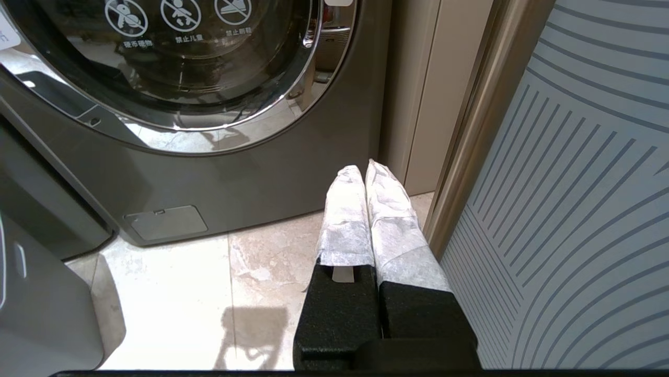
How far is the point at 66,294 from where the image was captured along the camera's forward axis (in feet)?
2.231

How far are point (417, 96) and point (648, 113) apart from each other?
0.534m

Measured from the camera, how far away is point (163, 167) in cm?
69.4

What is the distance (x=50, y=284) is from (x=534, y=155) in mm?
815

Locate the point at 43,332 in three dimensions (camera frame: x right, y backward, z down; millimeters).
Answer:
(-486, -564, 242)

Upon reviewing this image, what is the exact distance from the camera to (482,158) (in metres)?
0.363

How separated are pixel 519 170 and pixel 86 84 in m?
0.622

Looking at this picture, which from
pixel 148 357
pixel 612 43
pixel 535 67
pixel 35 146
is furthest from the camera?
pixel 148 357

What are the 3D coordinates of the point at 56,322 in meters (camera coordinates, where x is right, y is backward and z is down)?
(-0.496, -0.603, 0.241)

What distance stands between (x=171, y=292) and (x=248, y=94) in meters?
0.515

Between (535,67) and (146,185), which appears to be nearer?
(535,67)

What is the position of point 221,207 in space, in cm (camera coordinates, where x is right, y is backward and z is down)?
(-27.5, -82.2, 4.9)

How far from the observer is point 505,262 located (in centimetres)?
37.6

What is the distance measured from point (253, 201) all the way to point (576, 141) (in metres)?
0.701

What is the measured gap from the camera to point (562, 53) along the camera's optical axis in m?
0.243

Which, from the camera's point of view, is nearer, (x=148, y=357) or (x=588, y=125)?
(x=588, y=125)

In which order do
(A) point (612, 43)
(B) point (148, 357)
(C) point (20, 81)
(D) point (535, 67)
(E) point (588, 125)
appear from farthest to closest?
(B) point (148, 357) → (C) point (20, 81) → (D) point (535, 67) → (E) point (588, 125) → (A) point (612, 43)

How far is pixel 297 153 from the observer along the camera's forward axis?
75.8 centimetres

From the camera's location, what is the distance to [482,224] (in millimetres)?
402

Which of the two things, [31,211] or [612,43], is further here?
[31,211]

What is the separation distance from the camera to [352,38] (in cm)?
59.7

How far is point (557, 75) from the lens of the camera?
0.250 m

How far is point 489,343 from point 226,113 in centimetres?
56.6
